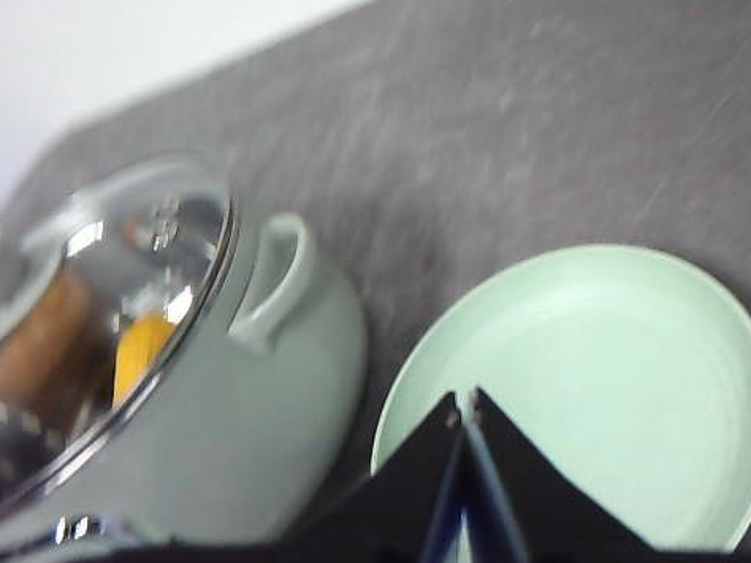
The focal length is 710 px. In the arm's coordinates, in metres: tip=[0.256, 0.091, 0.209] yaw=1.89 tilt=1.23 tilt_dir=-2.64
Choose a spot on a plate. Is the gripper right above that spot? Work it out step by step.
Plate: at (598, 386)
Spot straight below the gripper: below the picture
Error right in the picture ≈ -0.020 m
Error up in the picture ≈ 0.140 m
Picture right, in the arm's axes = (cos(yaw), sin(yaw)) = (cos(1.89), sin(1.89)) = (-0.314, 0.949)
Picture up, in the arm's axes = (-sin(yaw), cos(yaw)) = (-0.949, -0.314)
Move = error right × picture right + error up × picture up = -0.020 × (-0.314, 0.949) + 0.140 × (-0.949, -0.314) = (-0.127, -0.063) m
New position = tip + move = (0.256, 0.091) + (-0.127, -0.063) = (0.129, 0.028) m
Distance to move = √((-0.127)² + (-0.063)²) = 0.142 m
Lined up (within 0.02 m)? 0.142 ≥ 0.02, so no
